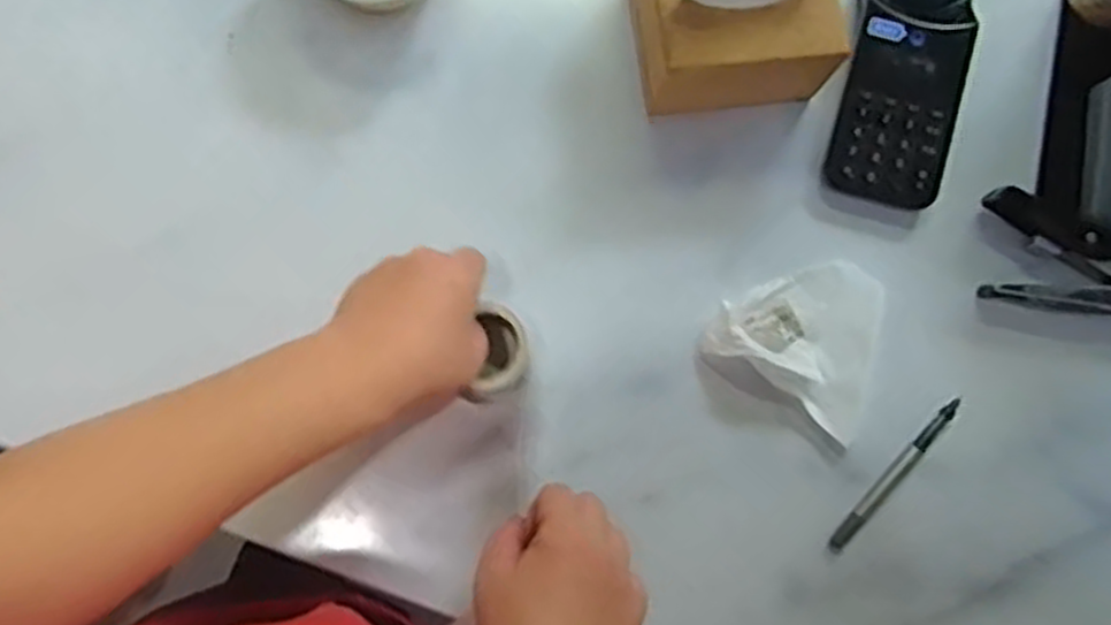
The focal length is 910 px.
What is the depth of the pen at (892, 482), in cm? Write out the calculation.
Edges: (960, 398), (829, 550)
Physical size parallel to the image plane ≈ 12.4 cm
Apparent size = √((960 − 829)² + (550 − 398)²) = 201 px
Depth = focal length × physical size / apparent size = 910 × 12.4 / 201 = 56.1 cm
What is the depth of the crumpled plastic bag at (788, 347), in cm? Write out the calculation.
Edges: (707, 327), (857, 431)
Physical size parallel to the image plane ≈ 11.5 cm
Apparent size = √((857 − 707)² + (431 − 327)²) = 183 px
Depth = focal length × physical size / apparent size = 910 × 11.5 / 183 = 57.2 cm
